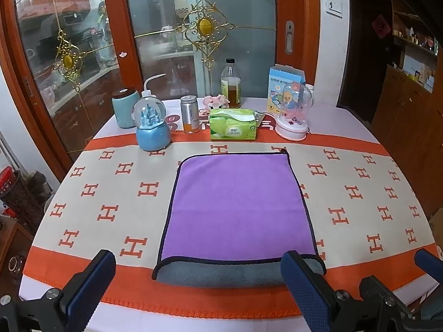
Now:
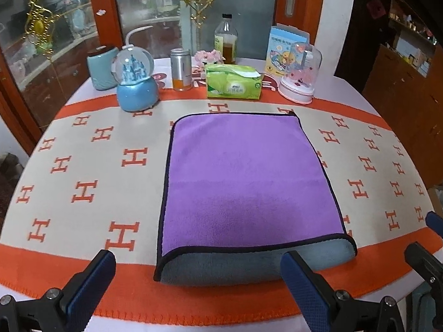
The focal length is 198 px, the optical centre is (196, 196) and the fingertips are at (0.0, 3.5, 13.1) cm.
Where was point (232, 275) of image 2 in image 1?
[209, 280]
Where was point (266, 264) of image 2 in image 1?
[237, 274]
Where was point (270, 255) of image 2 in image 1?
[242, 268]
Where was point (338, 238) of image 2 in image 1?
[306, 258]
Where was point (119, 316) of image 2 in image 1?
[124, 304]
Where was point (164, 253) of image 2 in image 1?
[161, 260]
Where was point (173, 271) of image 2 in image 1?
[165, 273]
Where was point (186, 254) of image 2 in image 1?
[177, 261]
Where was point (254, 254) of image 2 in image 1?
[229, 266]
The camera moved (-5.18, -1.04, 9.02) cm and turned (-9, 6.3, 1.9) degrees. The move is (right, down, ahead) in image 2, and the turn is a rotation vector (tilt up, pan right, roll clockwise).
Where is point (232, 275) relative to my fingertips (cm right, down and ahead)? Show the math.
Match in image 1: (209, 280)
Lens distortion: small
Without the rotation = (209, 280) rotated by (9, -6.3, -1.9) degrees = (189, 245)
Disparity in x = 189 − 232 = -43 px
Pixels from centre = 189 − 196 = -7 px
Depth = (focal length × move right − pixels from centre × move ahead) / disparity = (198 × (-5.18) − (-7) × 9.02) / (-43) = (-1025.64 − (-63.14)) / (-43) = -962.5 / (-43) = 22.4 cm
Right of the camera ≈ 4.4 cm
Down from the camera ≈ 9.8 cm
Offset = (right, down, depth) − fingertips = (4.4, 9.8, 22.4) − (0.0, 3.5, 13.1) = (4.4, 6.3, 9.3) cm
Between the fingers? no
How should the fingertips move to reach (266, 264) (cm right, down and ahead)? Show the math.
Match in image 1: (237, 274)
Lens distortion: small
Without the rotation = (237, 274) rotated by (9, -6.3, -1.9) degrees = (215, 238)
Disparity in x = 215 − 266 = -51 px
Pixels from centre = 215 − 196 = 19 px
Depth = (focal length × move right − pixels from centre × move ahead) / disparity = (198 × (-5.18) − 19 × 9.02) / (-51) = (-1025.64 − 171.38) / (-51) = -1197.02 / (-51) = 23.5 cm
Right of the camera ≈ 9.1 cm
Down from the camera ≈ 8.9 cm
Offset = (right, down, depth) − fingertips = (9.1, 8.9, 23.5) − (0.0, 3.5, 13.1) = (9.1, 5.4, 10.4) cm
Between the fingers? no
